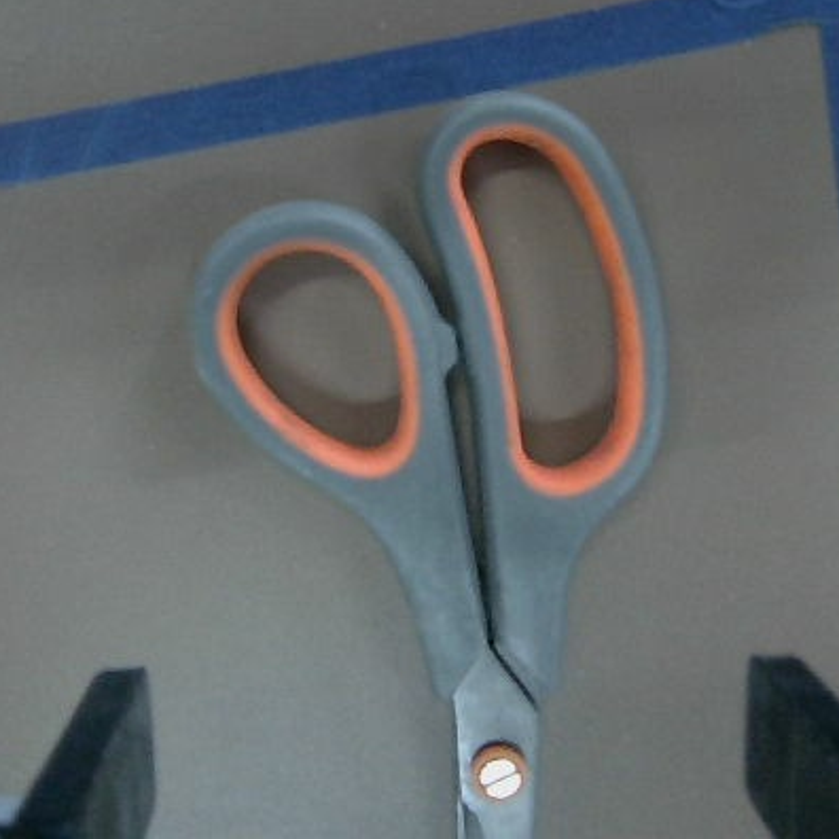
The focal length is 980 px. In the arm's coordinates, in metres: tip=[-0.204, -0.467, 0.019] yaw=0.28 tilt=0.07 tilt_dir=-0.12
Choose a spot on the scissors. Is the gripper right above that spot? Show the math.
Scissors: at (475, 397)
Where the gripper would land: (431, 647)
Gap right in the image ≈ 0.008 m
Gap up in the image ≈ 0.046 m
Image right, in the arm's axes = (cos(yaw), sin(yaw)) = (cos(0.28), sin(0.28)) = (0.961, 0.276)
Image up, in the arm's axes = (-sin(yaw), cos(yaw)) = (-0.276, 0.961)
Move = gap right · image right + gap up · image up = 0.008 · (0.961, 0.276) + 0.046 · (-0.276, 0.961) = (-0.005, 0.046) m
New position = tip + move = (-0.204, -0.467) + (-0.005, 0.046) = (-0.209, -0.421) m
Distance to move = √((-0.005)² + 0.046²) = 0.046 m
Lined up (within 0.02 m)? 0.046 ≥ 0.02, so no
